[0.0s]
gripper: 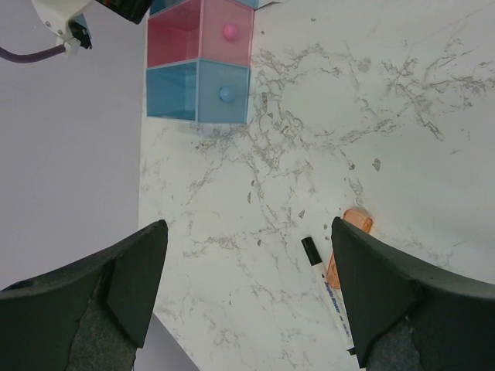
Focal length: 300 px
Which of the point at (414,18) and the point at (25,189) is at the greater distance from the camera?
point at (25,189)
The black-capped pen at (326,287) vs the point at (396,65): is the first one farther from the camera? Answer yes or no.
Yes
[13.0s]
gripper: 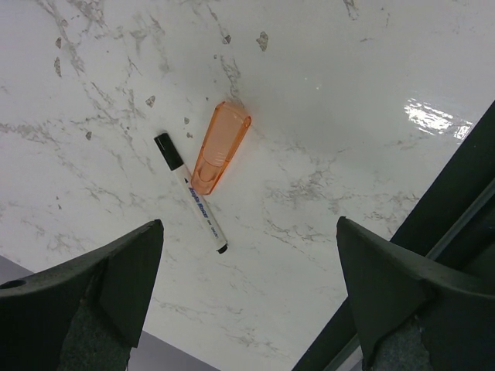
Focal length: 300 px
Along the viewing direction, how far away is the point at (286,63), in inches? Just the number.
7.7
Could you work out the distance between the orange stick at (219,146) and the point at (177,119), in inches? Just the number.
1.8
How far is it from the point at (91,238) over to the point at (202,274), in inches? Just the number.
5.8
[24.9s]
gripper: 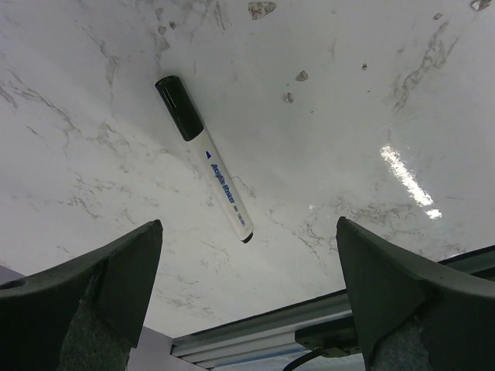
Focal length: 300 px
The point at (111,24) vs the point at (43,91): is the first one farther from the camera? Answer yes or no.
No
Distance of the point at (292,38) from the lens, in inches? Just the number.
5.0
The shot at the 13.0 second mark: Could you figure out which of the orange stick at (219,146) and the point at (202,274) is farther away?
point at (202,274)
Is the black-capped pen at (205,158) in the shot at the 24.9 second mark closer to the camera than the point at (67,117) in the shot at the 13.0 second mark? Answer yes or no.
Yes
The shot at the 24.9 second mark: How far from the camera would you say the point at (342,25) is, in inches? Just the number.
4.8
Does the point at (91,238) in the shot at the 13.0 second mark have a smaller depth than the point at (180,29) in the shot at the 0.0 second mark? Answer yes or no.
Yes
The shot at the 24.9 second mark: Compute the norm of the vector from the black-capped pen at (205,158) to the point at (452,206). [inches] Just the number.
6.1
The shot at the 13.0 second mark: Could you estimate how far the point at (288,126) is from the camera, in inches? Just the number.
8.5
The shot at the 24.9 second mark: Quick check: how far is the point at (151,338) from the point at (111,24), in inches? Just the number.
17.0
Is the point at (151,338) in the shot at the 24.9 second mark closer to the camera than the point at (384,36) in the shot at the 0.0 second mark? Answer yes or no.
No
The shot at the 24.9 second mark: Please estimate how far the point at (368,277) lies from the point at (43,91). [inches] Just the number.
7.1
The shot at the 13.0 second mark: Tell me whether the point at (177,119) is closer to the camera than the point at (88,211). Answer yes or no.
Yes
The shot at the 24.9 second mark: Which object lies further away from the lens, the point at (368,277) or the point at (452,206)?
point at (452,206)
